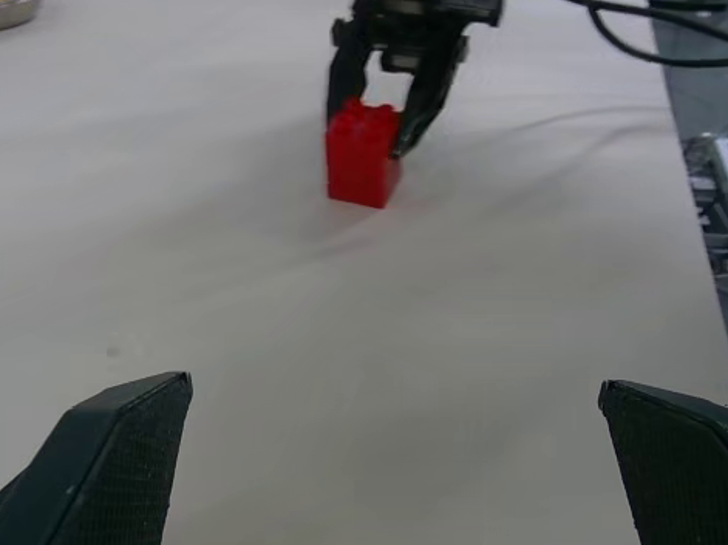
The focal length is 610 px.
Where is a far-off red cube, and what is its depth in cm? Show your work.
Location: (362, 148)
Endpoints: (363, 101), (363, 206)
Span in pixels = 206 - 101 = 105 px
Physical span ≈ 5.4 cm
Distance = focal length × physical span / span in pixels = 610 × 5.4 / 105 = 31.4 cm
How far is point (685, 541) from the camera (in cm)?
7.6
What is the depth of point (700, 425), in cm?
7.5
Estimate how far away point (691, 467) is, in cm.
7.6
